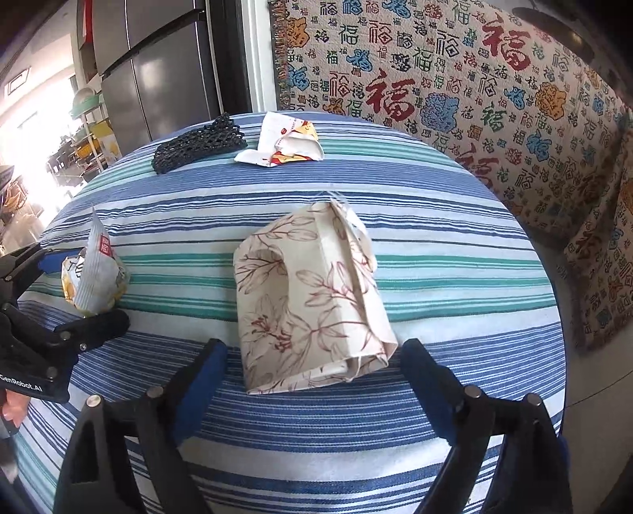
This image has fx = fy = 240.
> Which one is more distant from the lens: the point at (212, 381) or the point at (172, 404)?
That would be the point at (212, 381).
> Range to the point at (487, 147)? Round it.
I'd estimate 43 cm.
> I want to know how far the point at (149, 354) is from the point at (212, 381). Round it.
The distance is about 6 cm.
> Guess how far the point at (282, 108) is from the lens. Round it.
The point at (282, 108) sits about 56 cm away.
